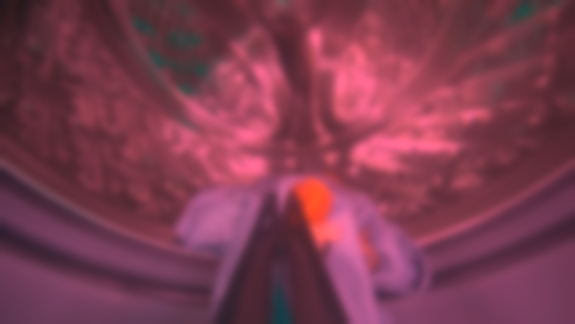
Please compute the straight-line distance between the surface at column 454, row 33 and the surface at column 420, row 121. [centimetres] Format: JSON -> {"value_cm": 12.7}
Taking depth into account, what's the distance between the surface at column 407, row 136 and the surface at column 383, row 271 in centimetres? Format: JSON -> {"value_cm": 26.4}
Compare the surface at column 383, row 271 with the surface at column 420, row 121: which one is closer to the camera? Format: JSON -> {"value": "surface at column 383, row 271"}
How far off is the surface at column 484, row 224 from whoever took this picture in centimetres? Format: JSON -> {"value_cm": 13.0}
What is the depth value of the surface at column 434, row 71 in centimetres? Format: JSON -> {"value_cm": 32.3}
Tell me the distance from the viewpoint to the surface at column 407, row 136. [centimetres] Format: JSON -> {"value_cm": 33.1}
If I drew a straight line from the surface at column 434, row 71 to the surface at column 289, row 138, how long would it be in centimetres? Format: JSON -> {"value_cm": 25.3}
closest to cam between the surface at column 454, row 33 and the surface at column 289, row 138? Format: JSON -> {"value": "surface at column 454, row 33"}
